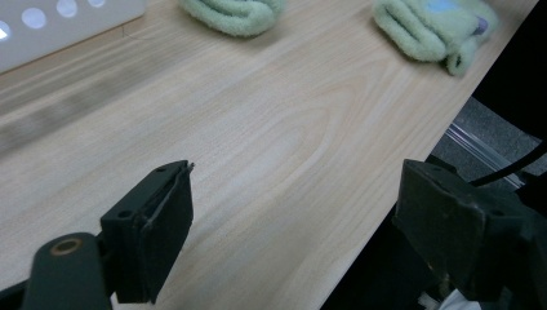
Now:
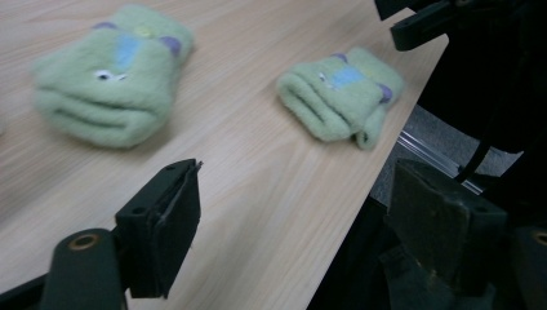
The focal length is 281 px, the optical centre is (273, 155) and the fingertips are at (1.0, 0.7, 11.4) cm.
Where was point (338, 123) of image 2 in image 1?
[435, 40]
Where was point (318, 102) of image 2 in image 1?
[414, 22]
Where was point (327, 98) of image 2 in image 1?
[424, 18]
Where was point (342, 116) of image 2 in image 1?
[439, 36]
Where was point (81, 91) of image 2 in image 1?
out of view
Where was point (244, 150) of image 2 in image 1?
[342, 58]
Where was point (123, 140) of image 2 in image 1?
[244, 26]
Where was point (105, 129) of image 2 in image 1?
[229, 16]
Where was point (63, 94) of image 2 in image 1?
out of view
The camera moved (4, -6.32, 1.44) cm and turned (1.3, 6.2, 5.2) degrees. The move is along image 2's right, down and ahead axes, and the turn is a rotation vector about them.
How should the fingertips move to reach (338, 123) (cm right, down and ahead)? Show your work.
In image 1: (435, 40)
Lens distortion: small
Corrected for the turn = (435, 40) rotated by (-1.3, -6.2, -5.2) degrees = (386, 41)
Disparity in y = 41 - 123 = -82 px
Pixels from centre = 41 - 155 = -114 px
Depth = (focal length * move down - pixels from centre * move ahead) / disparity = (281 * (-6.32) - (-114) * 1.44) / (-82) = (-1775.92 - (-164.16)) / (-82) = -1611.76 / (-82) = 19.7 cm
Right of the camera = (x - centre x) * depth / focal length = (338 - 273) * 19.7 / 281 = 4.6 cm
Down from the camera = (y - centre y) * depth / focal length = (123 - 155) * 19.7 / 281 = -2.2 cm
From the fingertips = (right, down, depth) - fingertips = (4.6, -2.2, 19.7) - (1.0, 0.7, 11.4) = (3.6, -2.9, 8.3) cm
Between the fingers? no
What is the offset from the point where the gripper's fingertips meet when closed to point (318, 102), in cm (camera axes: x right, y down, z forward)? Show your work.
In image 1: (414, 22)
Lens distortion: small
Corrected for the turn = (414, 22) rotated by (-1.3, -6.2, -5.2) degrees = (365, 25)
Disparity in y = 25 - 102 = -77 px
Pixels from centre = 25 - 155 = -130 px
Depth = (focal length * move down - pixels from centre * move ahead) / disparity = (281 * (-6.32) - (-130) * 1.44) / (-77) = (-1775.92 - (-187.2)) / (-77) = -1588.72 / (-77) = 20.6 cm
Right of the camera = (x - centre x) * depth / focal length = (318 - 273) * 20.6 / 281 = 3.3 cm
Down from the camera = (y - centre y) * depth / focal length = (102 - 155) * 20.6 / 281 = -3.9 cm
From the fingertips = (right, down, depth) - fingertips = (3.3, -3.9, 20.6) - (1.0, 0.7, 11.4) = (2.3, -4.6, 9.2) cm
Between the fingers? no
